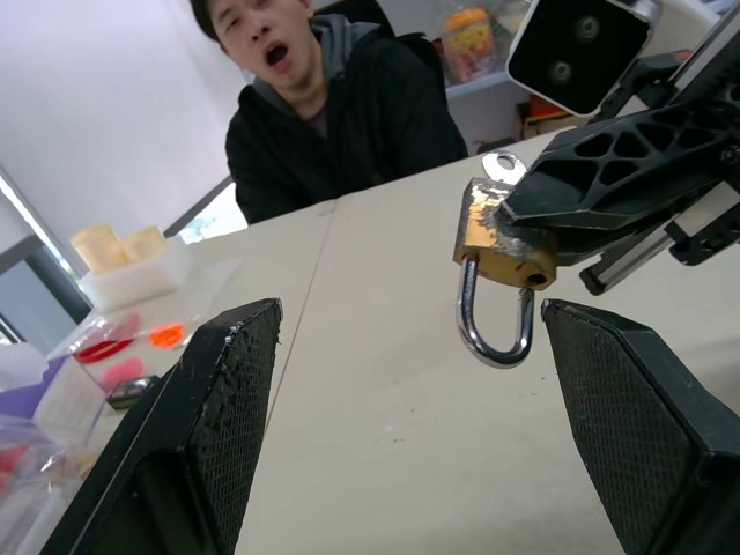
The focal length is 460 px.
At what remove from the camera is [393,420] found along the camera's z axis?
0.294 meters

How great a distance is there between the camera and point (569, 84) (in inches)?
6.78

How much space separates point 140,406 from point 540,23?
0.584 ft

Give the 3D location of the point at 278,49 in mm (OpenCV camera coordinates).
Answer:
(-161, -404, 790)

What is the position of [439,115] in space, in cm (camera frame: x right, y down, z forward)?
(13.1, -31.0, 85.3)

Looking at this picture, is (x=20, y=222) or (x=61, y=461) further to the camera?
(x=20, y=222)

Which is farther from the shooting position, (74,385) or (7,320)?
(7,320)

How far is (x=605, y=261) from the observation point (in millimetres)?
162

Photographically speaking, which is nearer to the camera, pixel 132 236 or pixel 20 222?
pixel 132 236

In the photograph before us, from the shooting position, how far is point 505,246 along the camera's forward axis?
10.1 cm

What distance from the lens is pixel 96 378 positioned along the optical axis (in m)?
0.444

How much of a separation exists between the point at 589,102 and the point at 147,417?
0.181 metres

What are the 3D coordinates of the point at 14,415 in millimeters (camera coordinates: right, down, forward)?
(-253, 97, 319)

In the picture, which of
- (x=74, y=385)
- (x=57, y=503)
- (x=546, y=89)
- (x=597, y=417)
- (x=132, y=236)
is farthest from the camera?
(x=132, y=236)

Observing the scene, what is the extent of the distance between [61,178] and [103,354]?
0.581 meters

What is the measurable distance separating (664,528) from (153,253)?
0.631m

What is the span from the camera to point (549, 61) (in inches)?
6.73

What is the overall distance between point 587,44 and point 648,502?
0.513 ft

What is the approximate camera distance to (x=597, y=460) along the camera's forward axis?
0.080 m

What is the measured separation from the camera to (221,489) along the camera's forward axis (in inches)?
2.61

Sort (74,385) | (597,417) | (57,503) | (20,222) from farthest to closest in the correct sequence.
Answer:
(20,222) → (74,385) → (57,503) → (597,417)

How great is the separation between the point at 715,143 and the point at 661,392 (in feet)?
0.275

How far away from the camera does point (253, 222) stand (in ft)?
2.943
